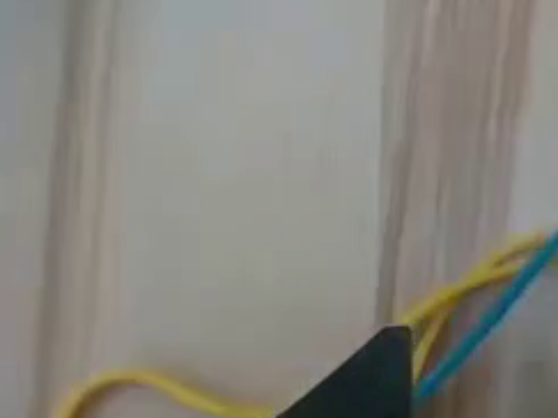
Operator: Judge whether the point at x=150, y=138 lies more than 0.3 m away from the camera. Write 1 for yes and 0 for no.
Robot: 0
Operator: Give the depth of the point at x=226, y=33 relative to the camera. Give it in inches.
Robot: Around 5.5 in.
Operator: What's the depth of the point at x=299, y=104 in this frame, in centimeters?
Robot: About 13.4 cm.
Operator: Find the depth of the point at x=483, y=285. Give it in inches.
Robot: Its depth is about 4.8 in.
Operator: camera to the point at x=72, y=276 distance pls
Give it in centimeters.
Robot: 13.4 cm.
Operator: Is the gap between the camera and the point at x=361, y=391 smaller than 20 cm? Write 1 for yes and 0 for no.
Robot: 1
